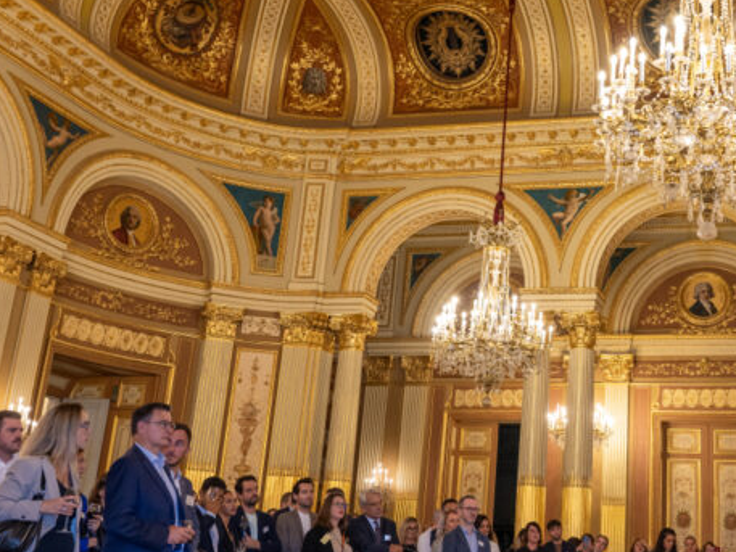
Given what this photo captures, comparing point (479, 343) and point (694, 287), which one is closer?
point (479, 343)

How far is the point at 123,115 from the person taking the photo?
583 inches

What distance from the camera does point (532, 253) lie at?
14.6 metres

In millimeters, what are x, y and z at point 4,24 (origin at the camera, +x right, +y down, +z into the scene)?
(-4329, -3066, 13217)

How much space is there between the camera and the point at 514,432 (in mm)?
17850

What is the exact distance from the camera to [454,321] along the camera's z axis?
11664mm

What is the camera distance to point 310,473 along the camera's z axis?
14681mm

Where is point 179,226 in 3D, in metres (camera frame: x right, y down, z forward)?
(-2.66, -0.74, 15.50)

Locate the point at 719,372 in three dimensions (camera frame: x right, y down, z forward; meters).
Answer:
(5.73, 1.60, 16.20)

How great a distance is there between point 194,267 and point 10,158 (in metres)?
3.05

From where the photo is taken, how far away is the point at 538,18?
14282 mm

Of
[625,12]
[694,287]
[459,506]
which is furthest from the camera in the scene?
[694,287]

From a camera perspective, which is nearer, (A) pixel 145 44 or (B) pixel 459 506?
(B) pixel 459 506

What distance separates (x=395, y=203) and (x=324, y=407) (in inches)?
124

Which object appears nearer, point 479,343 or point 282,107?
point 479,343

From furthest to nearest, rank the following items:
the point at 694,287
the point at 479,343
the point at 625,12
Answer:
the point at 694,287 → the point at 625,12 → the point at 479,343

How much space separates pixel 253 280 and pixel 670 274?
6960 millimetres

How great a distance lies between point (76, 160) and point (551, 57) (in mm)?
6605

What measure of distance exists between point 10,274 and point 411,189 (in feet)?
17.9

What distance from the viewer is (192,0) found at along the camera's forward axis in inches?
590

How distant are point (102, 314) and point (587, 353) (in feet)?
21.6

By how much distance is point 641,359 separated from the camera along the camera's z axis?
16727mm

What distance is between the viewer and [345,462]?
583 inches
